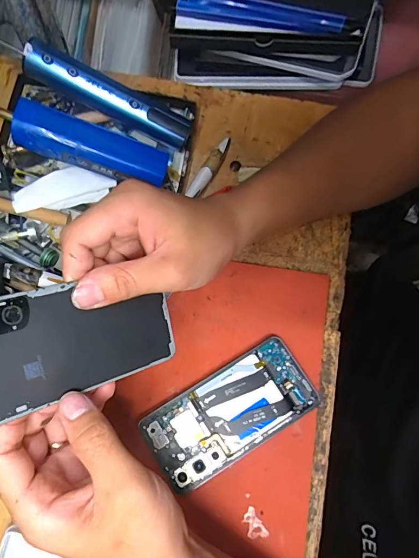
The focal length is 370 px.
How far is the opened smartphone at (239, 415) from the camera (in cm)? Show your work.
Edge pixels: (157, 462), (301, 368)
Real size across the line of sight ≈ 14.7 cm
Apparent size = sqrt((301 - 157)^2 + (462 - 368)^2) = 172 px
Distance from the camera = focal length * real size / apparent size = 370 * 14.7 / 172 = 31.6 cm
